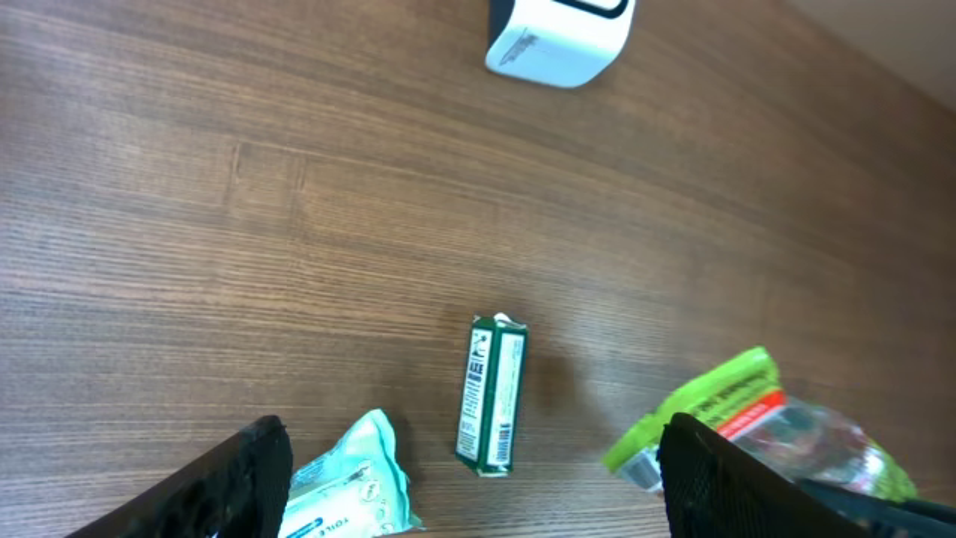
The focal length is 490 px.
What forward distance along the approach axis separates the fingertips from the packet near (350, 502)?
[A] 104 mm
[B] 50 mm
[A] 104 mm

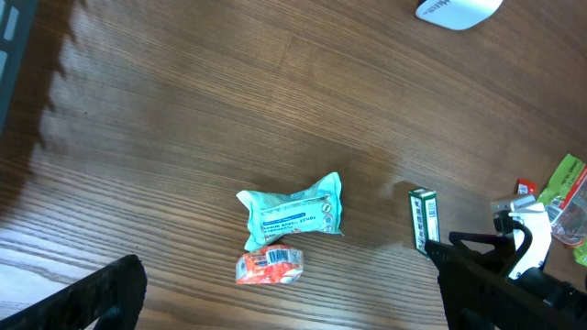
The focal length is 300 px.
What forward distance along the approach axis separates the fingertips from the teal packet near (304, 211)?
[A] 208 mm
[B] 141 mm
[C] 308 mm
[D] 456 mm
[A] 208 mm

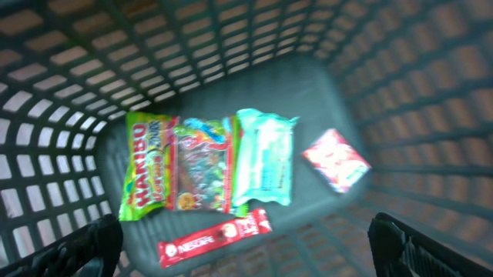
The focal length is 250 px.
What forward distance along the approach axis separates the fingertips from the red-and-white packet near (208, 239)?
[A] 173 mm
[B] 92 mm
[A] 173 mm

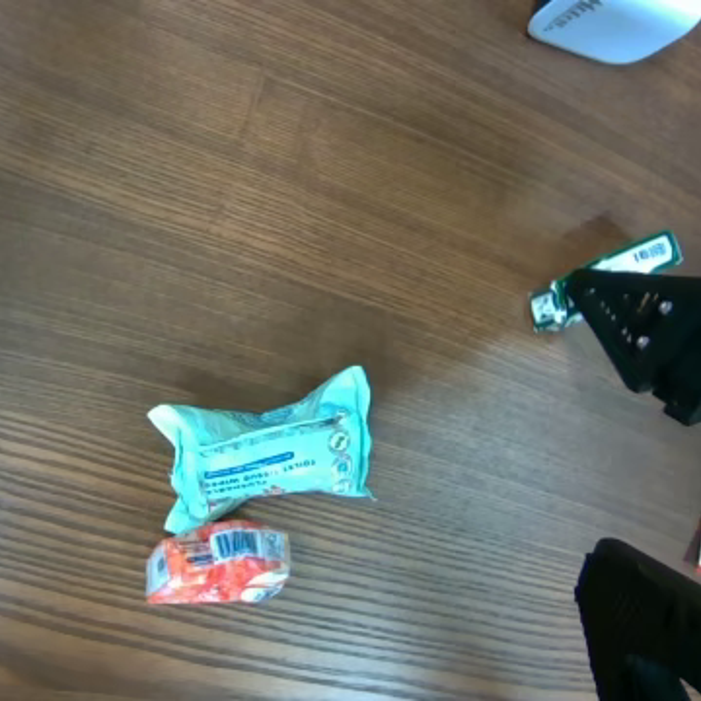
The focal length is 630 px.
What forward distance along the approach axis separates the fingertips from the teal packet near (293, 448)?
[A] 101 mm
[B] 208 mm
[B] 208 mm

